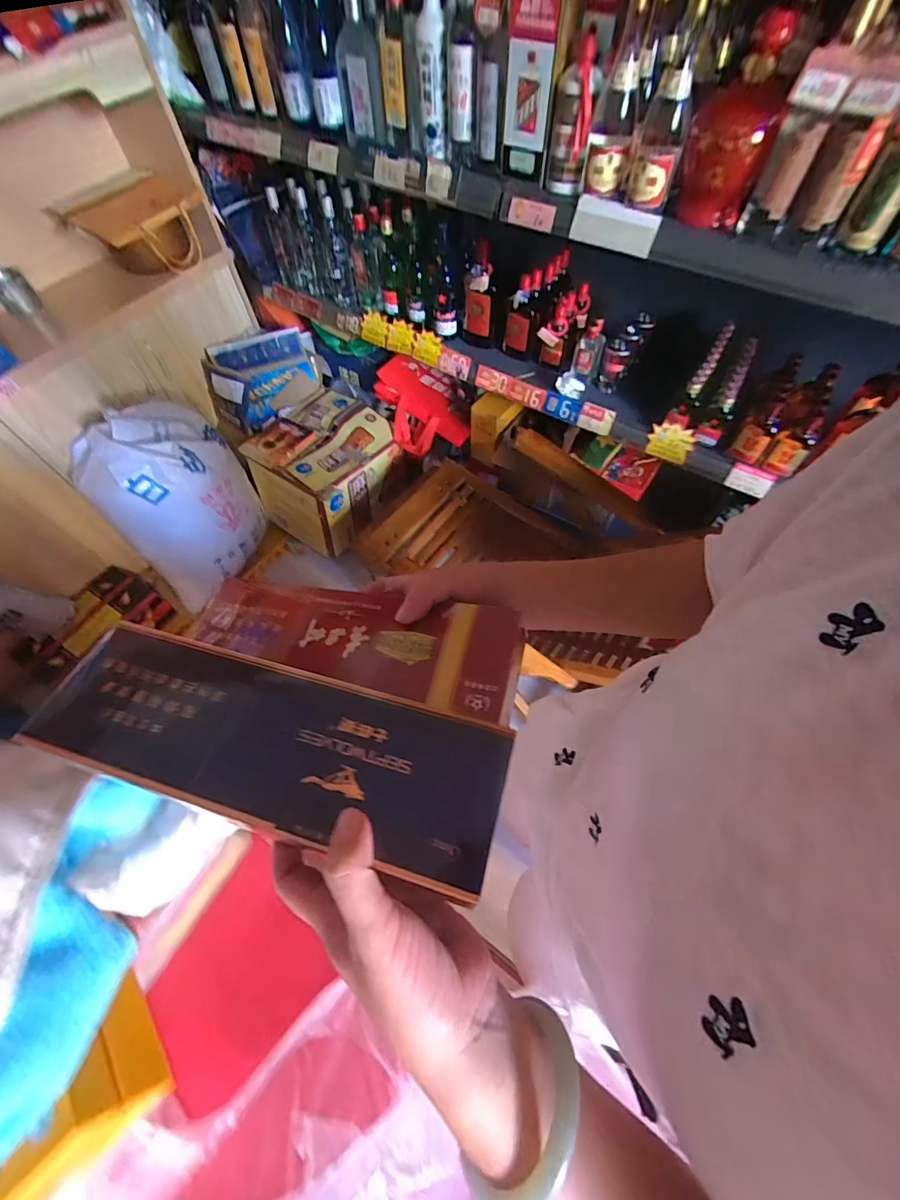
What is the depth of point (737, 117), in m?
0.648
